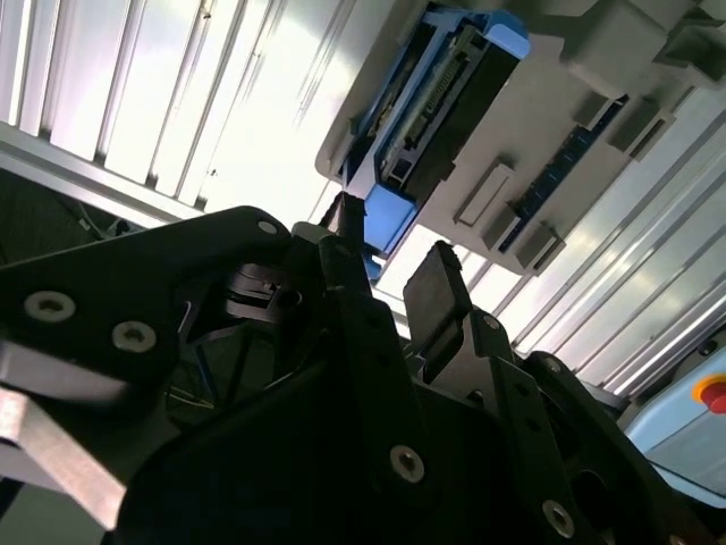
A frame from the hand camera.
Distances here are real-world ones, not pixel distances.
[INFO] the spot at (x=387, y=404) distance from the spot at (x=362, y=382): 0.006 metres
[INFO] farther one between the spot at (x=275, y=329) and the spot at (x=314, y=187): the spot at (x=314, y=187)
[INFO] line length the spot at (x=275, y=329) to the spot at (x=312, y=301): 0.012 metres
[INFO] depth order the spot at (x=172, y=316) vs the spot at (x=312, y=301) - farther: the spot at (x=312, y=301)
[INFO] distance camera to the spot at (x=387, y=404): 0.074 metres
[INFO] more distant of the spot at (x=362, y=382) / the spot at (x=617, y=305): the spot at (x=617, y=305)
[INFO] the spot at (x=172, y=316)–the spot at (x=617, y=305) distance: 0.441 metres
